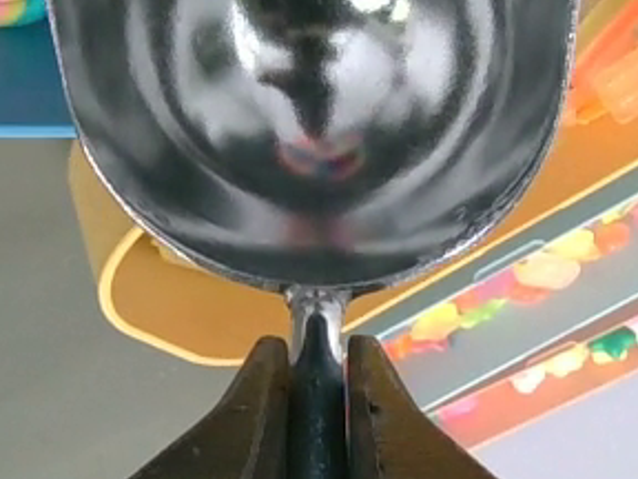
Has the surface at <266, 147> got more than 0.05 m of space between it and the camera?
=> Yes.
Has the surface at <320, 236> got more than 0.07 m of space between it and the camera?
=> Yes.
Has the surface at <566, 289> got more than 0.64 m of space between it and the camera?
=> No.
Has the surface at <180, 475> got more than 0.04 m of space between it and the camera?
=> Yes.
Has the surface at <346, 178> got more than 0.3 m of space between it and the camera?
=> No.
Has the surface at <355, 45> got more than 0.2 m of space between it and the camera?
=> No.
